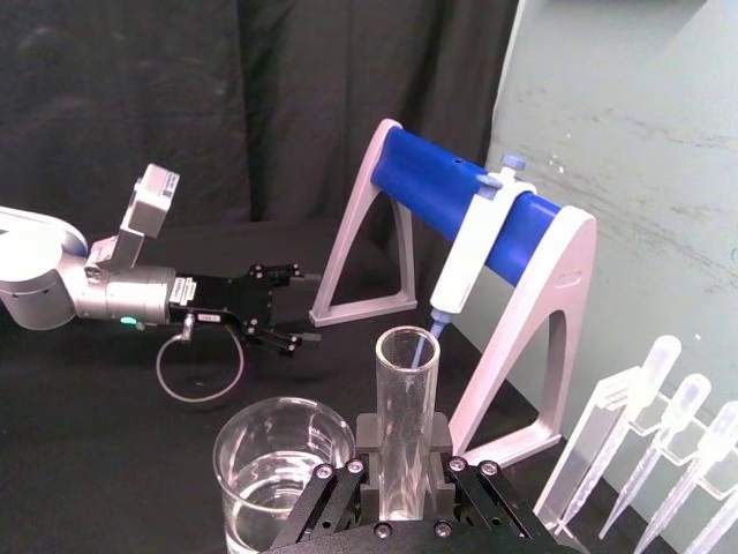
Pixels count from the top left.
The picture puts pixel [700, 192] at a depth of 606mm.
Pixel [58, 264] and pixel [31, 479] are 187mm apart.
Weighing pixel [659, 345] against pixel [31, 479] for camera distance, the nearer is pixel [659, 345].
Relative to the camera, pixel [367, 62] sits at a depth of 820mm.
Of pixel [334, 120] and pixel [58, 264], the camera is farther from pixel [334, 120].
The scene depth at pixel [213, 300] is 447mm.
